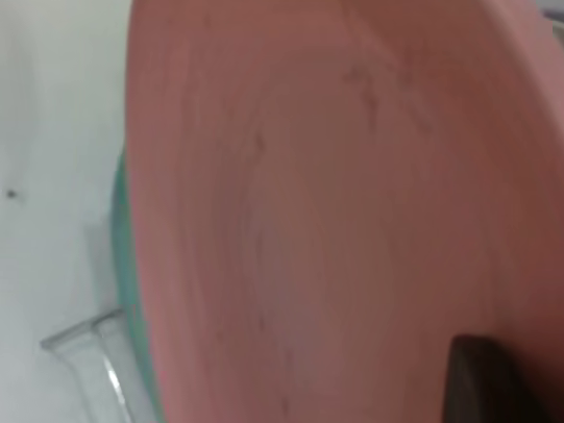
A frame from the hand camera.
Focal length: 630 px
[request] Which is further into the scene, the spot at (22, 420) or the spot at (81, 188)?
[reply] The spot at (81, 188).
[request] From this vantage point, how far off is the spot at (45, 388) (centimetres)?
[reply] Approximately 32.7 cm.
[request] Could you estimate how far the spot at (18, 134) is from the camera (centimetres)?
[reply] Approximately 37.1 cm.
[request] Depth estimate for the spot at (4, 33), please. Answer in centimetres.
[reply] Approximately 39.0 cm.
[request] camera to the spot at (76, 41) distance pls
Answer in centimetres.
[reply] Approximately 40.9 cm.
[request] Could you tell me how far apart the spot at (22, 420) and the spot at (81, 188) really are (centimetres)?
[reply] Approximately 13.3 cm.
